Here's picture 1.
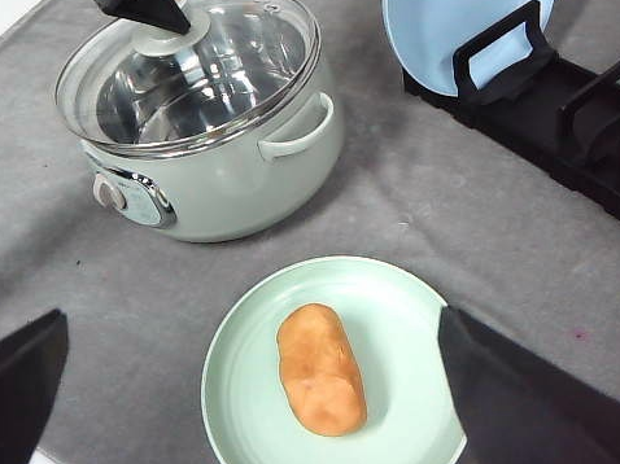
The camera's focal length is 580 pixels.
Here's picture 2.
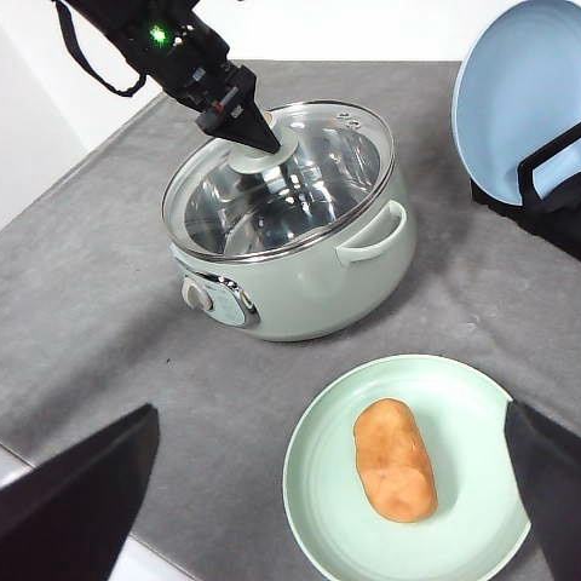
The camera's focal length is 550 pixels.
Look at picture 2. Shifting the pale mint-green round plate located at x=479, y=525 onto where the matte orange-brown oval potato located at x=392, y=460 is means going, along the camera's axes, 6.4cm to the left, 4.7cm up and 0.0cm back.
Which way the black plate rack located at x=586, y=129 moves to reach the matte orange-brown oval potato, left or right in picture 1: left.
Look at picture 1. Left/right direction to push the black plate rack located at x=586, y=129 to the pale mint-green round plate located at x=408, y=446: left.
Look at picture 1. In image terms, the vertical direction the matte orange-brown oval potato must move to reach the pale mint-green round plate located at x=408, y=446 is down.
